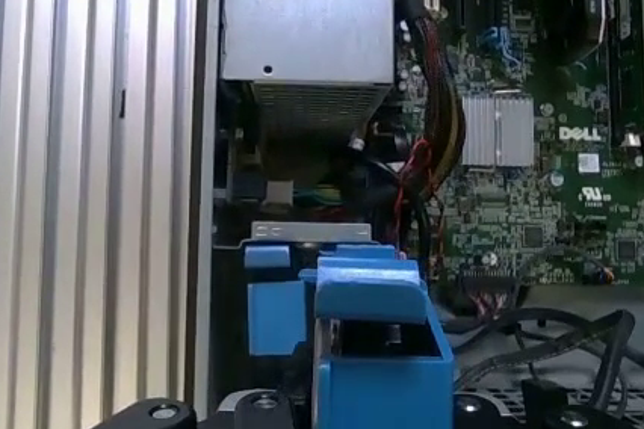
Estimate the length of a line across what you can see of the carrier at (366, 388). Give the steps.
Actual size ≈ 2.4 cm
Edge pixels: (313, 388), (454, 388)
Size in the image = 454 - 313 = 141 px
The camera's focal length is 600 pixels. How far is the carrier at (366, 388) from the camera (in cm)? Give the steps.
Depth = focal length · actual size / size in the image = 600 · 2.4 / 141 = 10.2 cm
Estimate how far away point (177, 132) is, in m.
0.379
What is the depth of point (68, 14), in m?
0.380
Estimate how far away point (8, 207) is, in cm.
36.5
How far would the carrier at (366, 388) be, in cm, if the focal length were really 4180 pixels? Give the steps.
Depth = focal length · actual size / size in the image = 4180 · 2.4 / 141 = 71.1 cm
